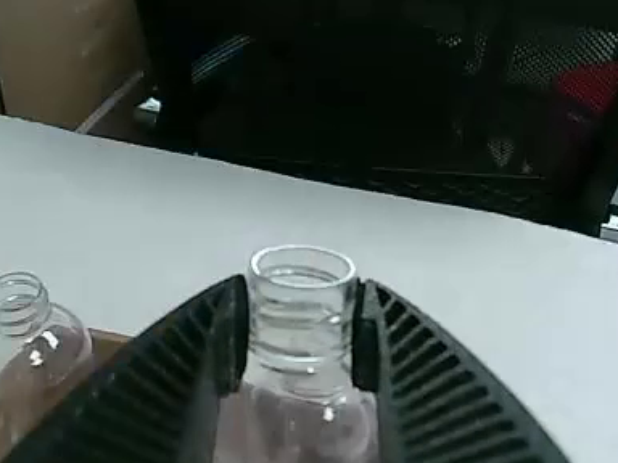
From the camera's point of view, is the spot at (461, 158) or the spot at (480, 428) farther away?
The spot at (461, 158).

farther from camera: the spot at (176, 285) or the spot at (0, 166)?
The spot at (0, 166).

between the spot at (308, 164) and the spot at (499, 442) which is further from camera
The spot at (308, 164).

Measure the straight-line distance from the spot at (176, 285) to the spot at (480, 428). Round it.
35 cm.

